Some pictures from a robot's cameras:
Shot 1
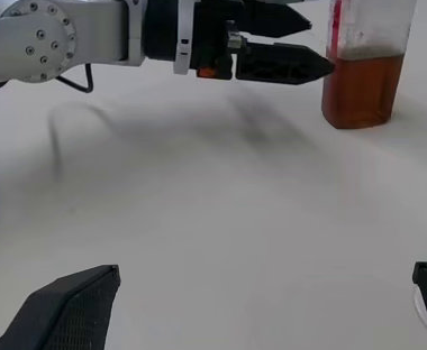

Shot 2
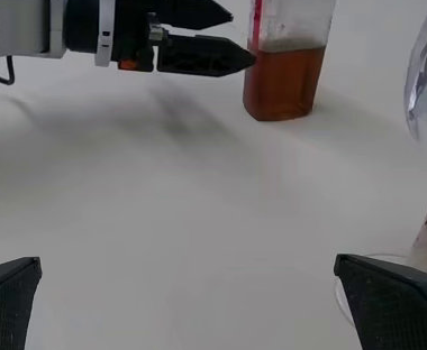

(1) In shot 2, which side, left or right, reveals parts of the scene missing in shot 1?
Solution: right
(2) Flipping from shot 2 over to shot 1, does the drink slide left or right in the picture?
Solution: right
